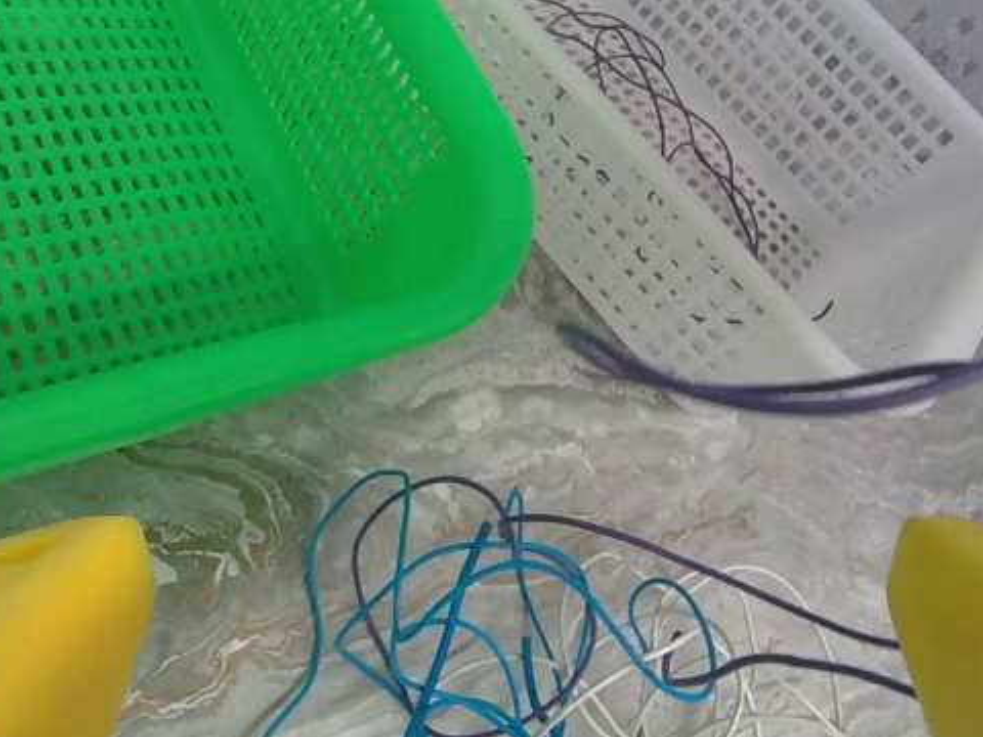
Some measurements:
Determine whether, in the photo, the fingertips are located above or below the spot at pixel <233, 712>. above
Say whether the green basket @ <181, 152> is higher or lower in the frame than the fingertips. higher
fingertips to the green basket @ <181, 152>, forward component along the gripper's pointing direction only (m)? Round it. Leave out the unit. 0.23
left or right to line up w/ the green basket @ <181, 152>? left
